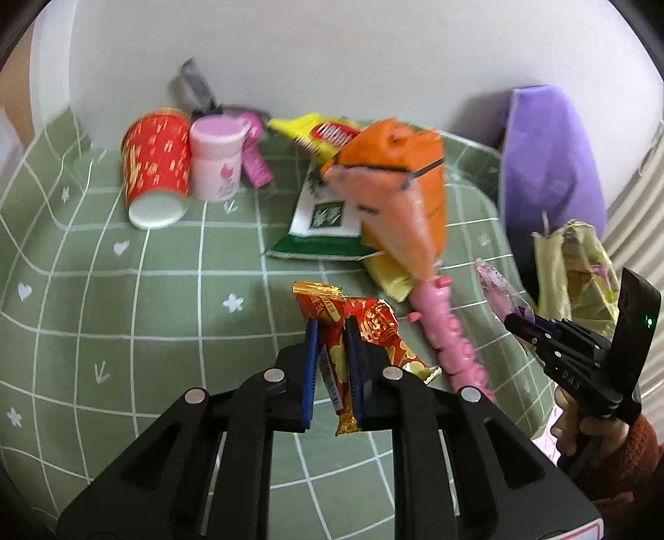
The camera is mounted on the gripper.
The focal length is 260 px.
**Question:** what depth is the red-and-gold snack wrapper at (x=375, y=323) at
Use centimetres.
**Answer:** 12.8 cm

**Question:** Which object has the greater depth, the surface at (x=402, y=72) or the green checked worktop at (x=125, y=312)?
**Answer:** the surface at (x=402, y=72)

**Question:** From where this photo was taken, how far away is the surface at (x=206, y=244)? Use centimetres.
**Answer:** 20.0 cm

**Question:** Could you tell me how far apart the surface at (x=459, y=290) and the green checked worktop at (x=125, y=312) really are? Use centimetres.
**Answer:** 31.7 cm

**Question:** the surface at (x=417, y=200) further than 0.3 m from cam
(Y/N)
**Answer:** N

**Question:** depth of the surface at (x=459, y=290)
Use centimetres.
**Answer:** 25.9 cm

